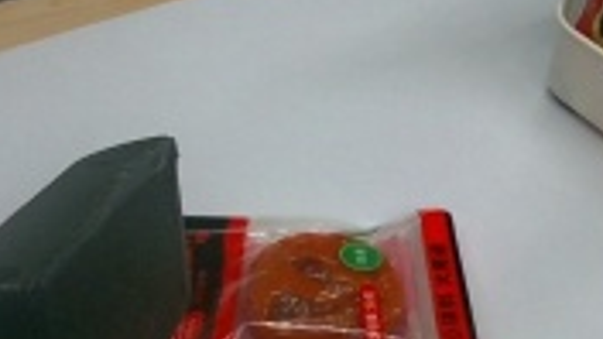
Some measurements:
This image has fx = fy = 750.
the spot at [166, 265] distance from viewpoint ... 3.8 inches
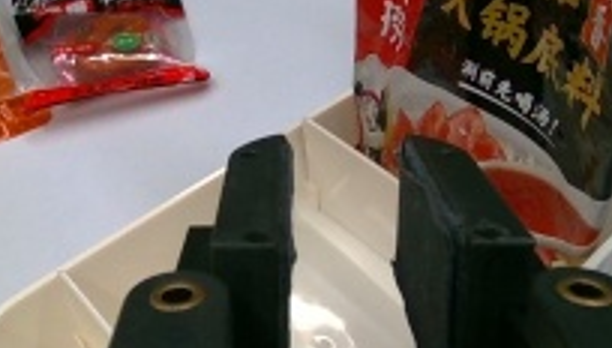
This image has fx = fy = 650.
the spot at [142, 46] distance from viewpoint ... 16.0 inches
